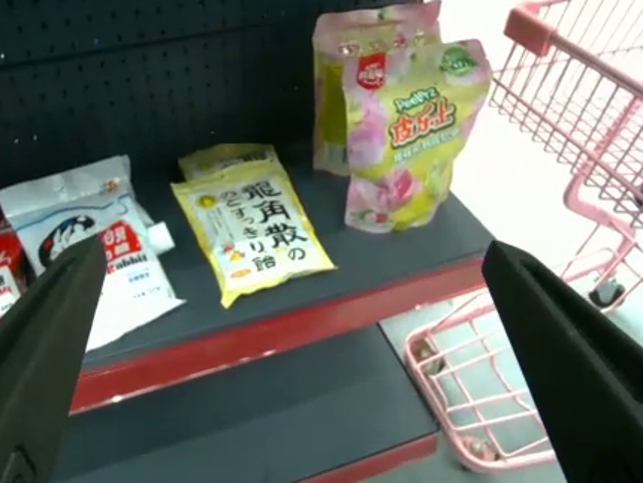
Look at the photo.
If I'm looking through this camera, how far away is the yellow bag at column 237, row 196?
Roughly 585 mm from the viewpoint.
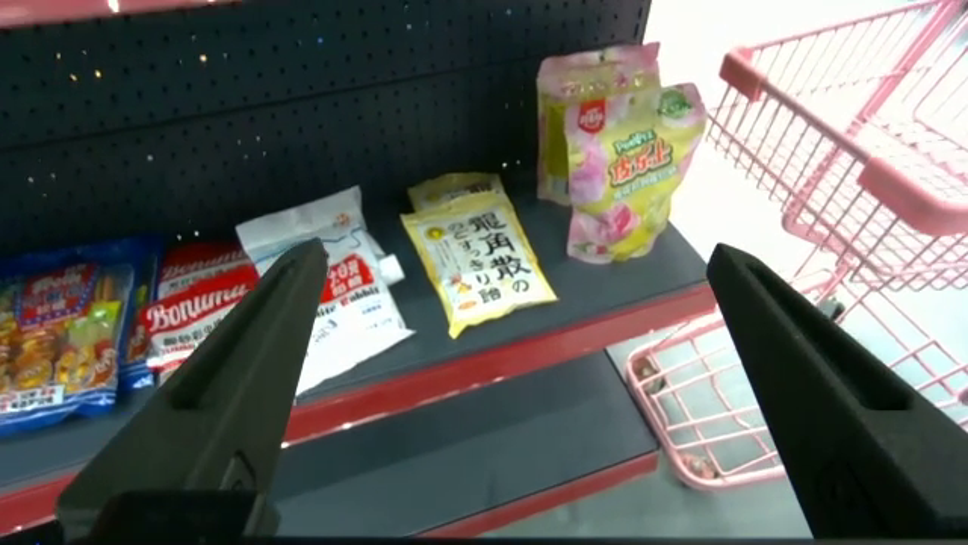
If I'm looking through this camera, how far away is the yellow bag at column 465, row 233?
Roughly 615 mm from the viewpoint.
